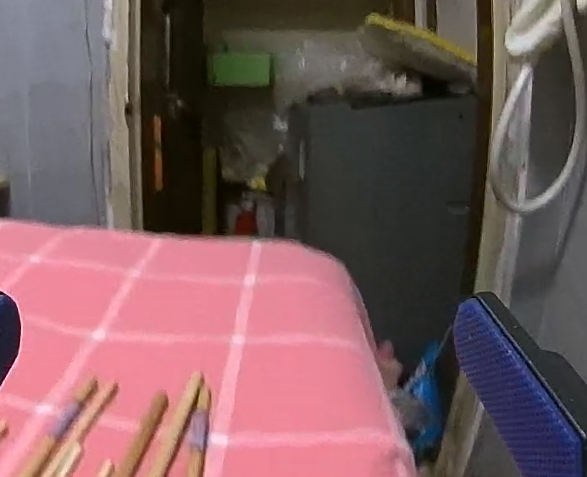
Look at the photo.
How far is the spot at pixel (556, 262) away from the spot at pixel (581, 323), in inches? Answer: It's about 6.0 inches.
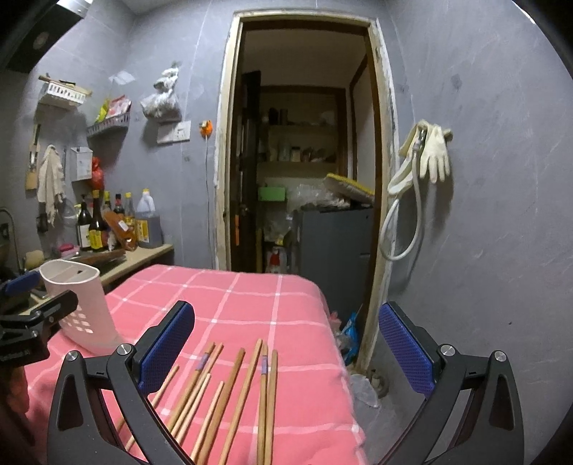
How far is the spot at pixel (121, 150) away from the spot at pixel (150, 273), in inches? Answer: It's about 30.6 inches.
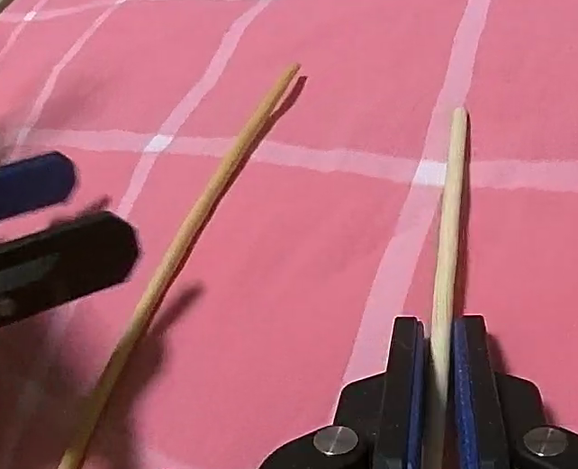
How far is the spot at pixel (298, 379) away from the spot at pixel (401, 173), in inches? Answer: It's about 2.7 inches.
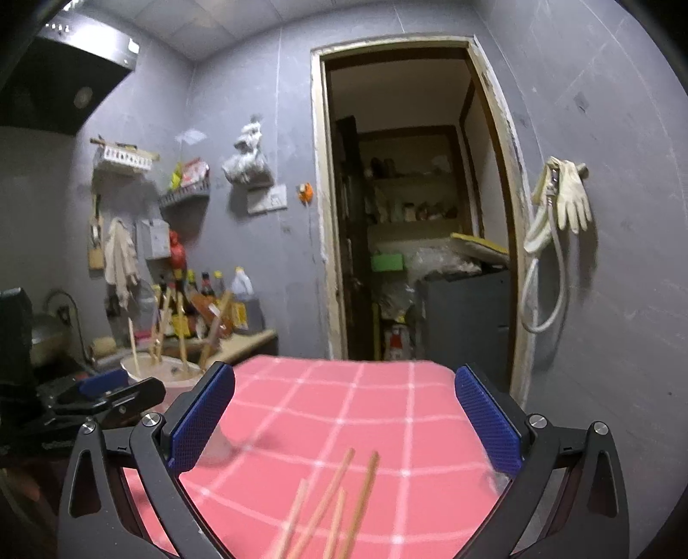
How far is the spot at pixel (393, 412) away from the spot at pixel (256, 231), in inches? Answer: It's about 33.2 inches.
